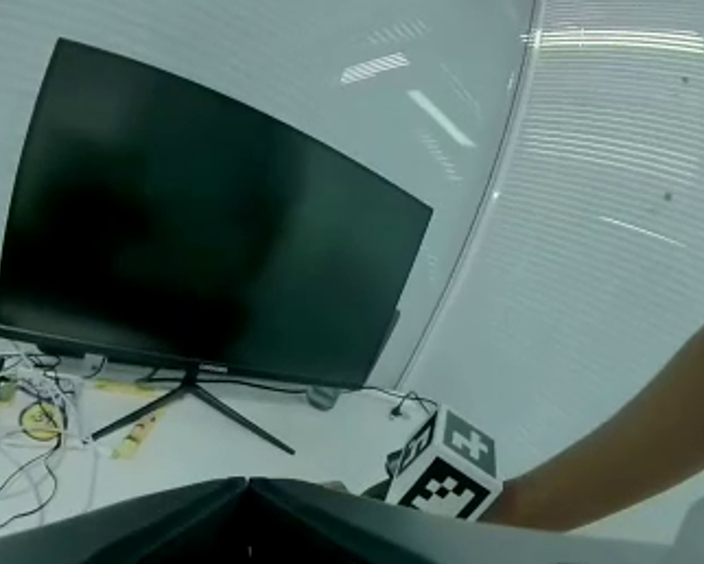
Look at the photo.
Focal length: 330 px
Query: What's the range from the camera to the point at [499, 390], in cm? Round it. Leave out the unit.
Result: 90
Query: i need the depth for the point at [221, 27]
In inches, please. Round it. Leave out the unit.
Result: 18
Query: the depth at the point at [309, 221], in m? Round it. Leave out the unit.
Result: 0.47
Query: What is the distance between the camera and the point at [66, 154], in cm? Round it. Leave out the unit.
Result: 26
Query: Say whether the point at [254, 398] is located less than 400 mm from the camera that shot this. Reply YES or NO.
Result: NO
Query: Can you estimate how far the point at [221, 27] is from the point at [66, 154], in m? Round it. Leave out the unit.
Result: 0.36
